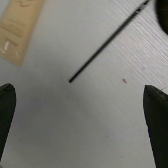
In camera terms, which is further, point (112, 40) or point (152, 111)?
point (112, 40)

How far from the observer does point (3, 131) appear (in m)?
0.133

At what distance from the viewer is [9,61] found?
1.028ft

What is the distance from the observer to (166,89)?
1.020ft

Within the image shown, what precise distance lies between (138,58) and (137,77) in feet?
0.080

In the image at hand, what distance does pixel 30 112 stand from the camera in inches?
12.69

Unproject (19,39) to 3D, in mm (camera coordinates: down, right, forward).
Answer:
(-59, -86, 304)

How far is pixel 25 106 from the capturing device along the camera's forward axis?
12.64 inches

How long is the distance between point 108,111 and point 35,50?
0.425 ft

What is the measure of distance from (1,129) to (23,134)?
20.7 cm

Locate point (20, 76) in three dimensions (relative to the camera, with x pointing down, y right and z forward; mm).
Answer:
(-10, -87, 316)

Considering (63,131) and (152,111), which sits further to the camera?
(63,131)

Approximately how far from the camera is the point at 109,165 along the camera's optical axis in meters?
0.328

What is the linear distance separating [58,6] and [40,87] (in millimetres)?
111

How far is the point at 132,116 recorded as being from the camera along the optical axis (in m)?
0.318

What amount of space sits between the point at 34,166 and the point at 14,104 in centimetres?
20.8

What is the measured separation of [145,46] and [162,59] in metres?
0.029

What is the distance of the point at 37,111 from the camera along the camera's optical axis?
32.2 cm

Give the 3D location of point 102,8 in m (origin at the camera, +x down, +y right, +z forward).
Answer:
(-0.101, 0.024, 0.299)

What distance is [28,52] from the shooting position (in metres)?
0.311
